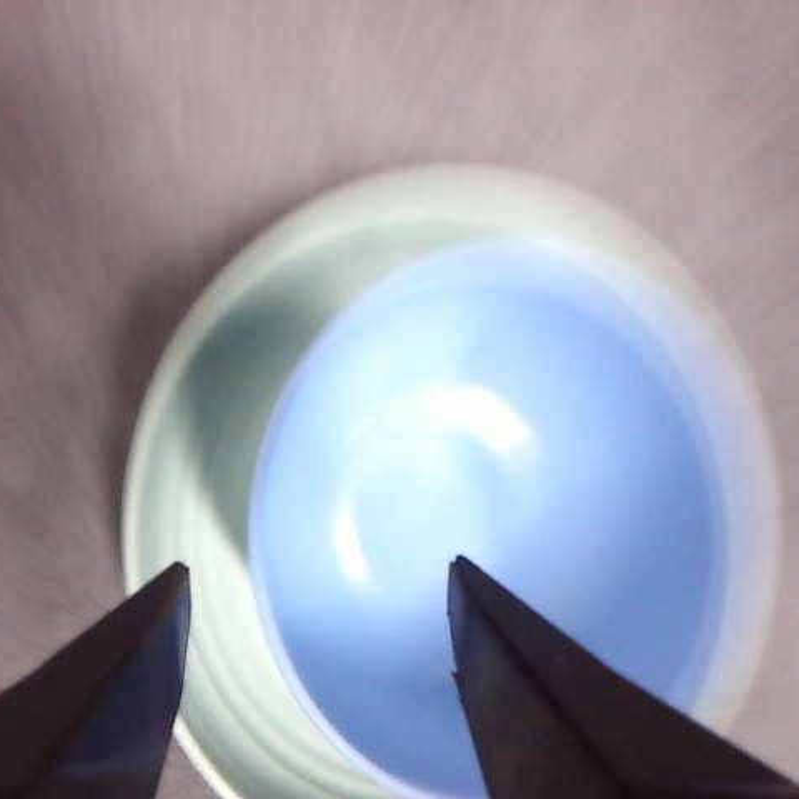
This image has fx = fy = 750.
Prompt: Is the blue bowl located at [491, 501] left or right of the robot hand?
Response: Hmm, right.

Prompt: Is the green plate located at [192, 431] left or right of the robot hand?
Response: Hmm, left.

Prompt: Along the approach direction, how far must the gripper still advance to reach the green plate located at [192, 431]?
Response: The green plate located at [192, 431] is 92 millimeters ahead.

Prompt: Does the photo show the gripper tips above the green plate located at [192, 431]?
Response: No.

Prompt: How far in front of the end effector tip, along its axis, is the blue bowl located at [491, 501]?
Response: Something like 115 millimeters.

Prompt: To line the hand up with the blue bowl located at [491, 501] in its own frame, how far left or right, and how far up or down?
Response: In the gripper frame, pointing the fingers straight at the blue bowl located at [491, 501] calls for a shift of 55 millimeters right and 47 millimeters down.

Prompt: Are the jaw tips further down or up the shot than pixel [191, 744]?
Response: The jaw tips are further up in the shot.

